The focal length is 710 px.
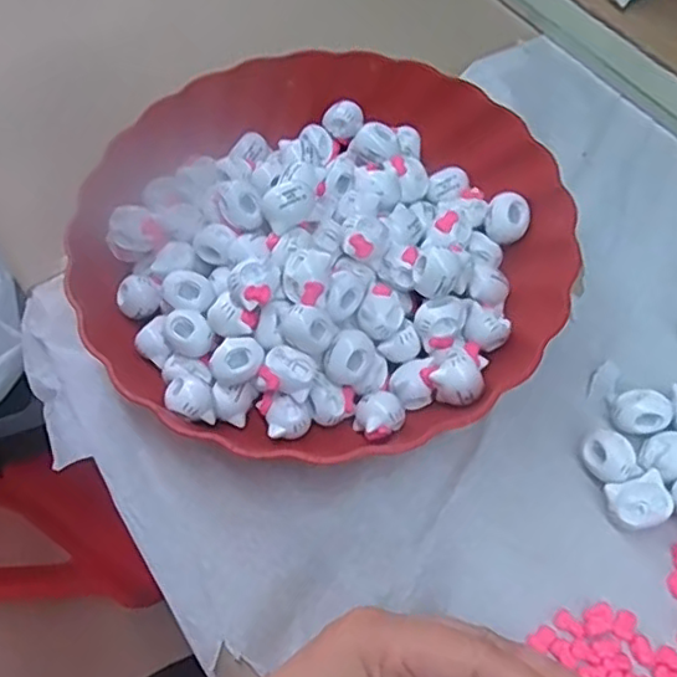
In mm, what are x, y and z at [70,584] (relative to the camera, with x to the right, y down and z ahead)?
(-341, 313, 878)

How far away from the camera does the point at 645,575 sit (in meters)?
0.317

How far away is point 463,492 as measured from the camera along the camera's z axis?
0.327 metres

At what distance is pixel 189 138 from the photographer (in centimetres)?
40.3

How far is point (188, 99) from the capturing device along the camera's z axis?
40.2cm

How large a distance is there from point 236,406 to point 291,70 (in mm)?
205

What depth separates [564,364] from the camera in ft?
1.188

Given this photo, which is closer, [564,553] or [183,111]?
[564,553]

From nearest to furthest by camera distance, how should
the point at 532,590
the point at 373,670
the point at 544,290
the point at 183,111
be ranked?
the point at 373,670 < the point at 532,590 < the point at 544,290 < the point at 183,111

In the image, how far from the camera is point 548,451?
0.339 meters

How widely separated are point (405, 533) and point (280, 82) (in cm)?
26.3

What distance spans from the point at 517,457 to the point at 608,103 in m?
0.244

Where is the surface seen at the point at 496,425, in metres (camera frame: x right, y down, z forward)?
(0.074, 0.041, 0.339)

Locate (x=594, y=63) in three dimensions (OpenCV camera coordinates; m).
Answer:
(0.160, -0.172, 0.464)

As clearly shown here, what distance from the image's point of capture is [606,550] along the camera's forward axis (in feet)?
1.059

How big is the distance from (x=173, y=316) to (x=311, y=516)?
4.48 inches

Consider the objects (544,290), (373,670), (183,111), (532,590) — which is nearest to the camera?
(373,670)

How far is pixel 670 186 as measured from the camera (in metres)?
0.425

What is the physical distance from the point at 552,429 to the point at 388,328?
91 millimetres

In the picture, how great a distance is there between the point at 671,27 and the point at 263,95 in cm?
26.8

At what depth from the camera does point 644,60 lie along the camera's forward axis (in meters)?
0.461

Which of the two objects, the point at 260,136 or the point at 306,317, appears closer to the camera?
the point at 306,317

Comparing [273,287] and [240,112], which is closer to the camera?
[273,287]
